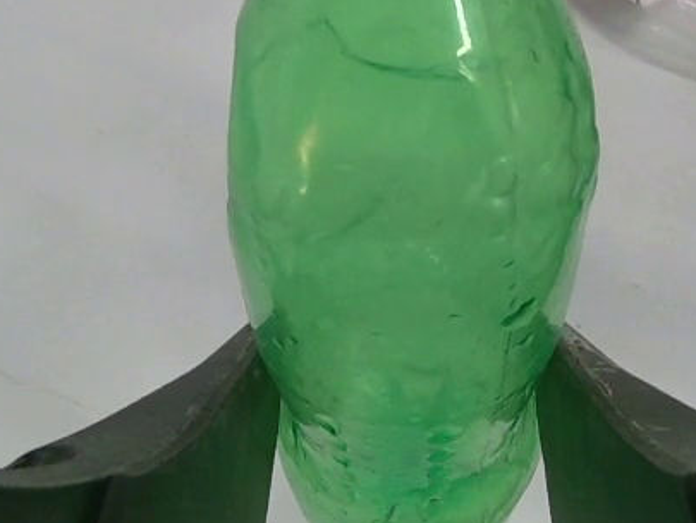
**depth of pixel (387, 79)
Tell me briefly.**
The distance from the camera to pixel (387, 79) is 0.076 metres.

**Of pixel (427, 107) and pixel (213, 43), which sits deeper in the scene? Tell me briefly.**
Of the pair pixel (427, 107) and pixel (213, 43), the one farther out is pixel (213, 43).

**Depth reading at pixel (519, 448)? Tell me briefly.**
The distance from the camera to pixel (519, 448) is 0.131 metres.

